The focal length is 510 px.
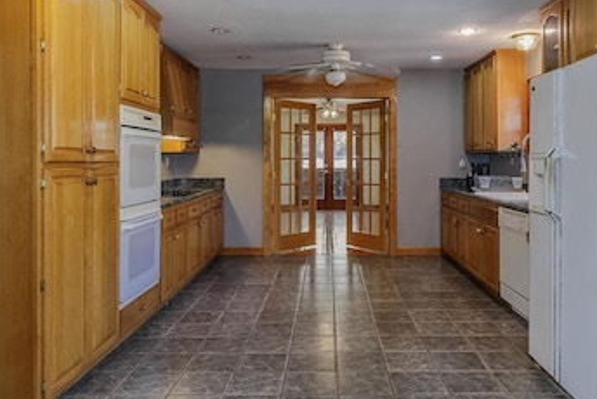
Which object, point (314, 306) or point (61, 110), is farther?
point (314, 306)

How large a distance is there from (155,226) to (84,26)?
1.56 metres

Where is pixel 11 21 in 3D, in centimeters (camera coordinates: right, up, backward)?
(-129, 80, -231)

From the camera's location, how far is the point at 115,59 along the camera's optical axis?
10.1 feet

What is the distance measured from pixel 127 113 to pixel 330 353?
2.00 metres

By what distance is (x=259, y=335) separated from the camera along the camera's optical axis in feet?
11.8

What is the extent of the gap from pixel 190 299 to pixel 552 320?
9.83 ft

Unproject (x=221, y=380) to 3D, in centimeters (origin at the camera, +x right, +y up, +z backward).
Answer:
(-42, -100, -287)

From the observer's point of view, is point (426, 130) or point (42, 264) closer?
point (42, 264)

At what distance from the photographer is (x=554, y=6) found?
340 cm

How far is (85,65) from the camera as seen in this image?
8.92ft

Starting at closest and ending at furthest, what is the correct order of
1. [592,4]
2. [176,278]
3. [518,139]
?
[592,4] < [176,278] < [518,139]

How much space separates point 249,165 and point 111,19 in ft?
11.6

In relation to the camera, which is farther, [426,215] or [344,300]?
[426,215]

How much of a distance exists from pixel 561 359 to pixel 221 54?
14.3 feet

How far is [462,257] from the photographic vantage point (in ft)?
17.5

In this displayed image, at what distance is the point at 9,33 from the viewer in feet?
7.60

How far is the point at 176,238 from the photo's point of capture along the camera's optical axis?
4.41 metres

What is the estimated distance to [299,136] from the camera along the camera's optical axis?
7.03 metres

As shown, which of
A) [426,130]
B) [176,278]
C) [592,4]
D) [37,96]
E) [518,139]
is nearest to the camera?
[37,96]

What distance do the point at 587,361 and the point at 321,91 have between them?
4749mm

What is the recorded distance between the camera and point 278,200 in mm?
6594

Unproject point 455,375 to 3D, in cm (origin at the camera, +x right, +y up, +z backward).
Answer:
(89, -99, -287)
